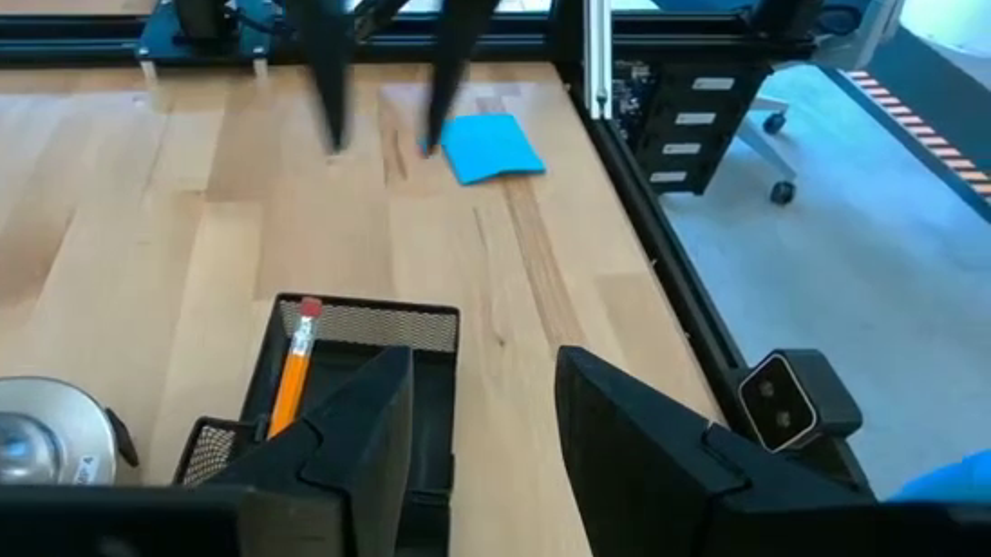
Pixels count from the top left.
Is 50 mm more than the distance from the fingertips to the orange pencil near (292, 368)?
no
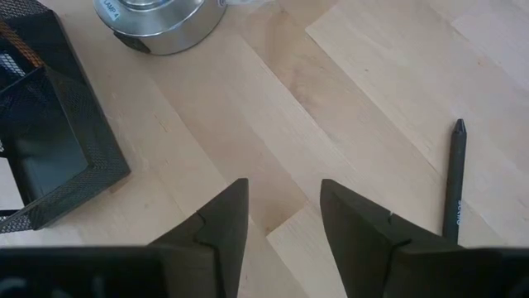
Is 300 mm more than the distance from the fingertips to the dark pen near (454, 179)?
yes
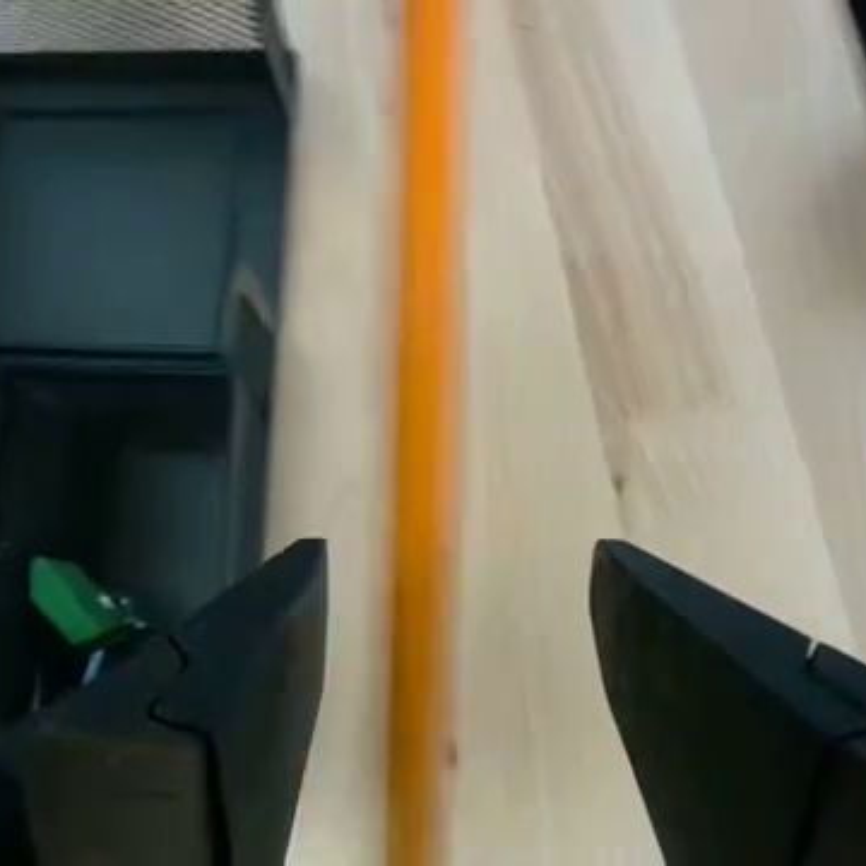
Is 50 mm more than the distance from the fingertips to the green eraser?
no
